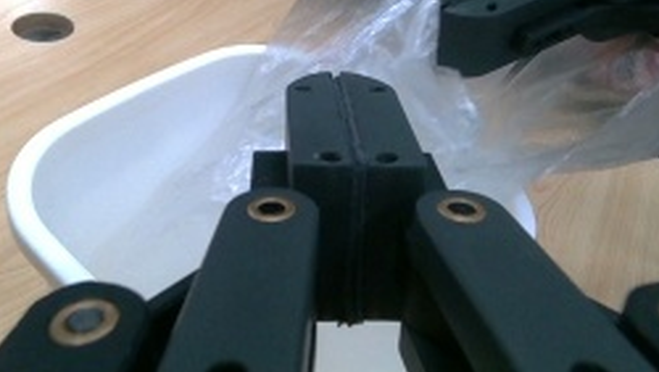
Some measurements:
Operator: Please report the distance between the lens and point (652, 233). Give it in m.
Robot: 0.44
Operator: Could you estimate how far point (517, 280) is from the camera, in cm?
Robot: 7
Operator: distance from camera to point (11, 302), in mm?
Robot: 284
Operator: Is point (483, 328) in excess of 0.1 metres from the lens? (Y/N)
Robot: N.
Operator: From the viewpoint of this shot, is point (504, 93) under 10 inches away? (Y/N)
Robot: Y.
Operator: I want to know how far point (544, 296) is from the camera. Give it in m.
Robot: 0.06
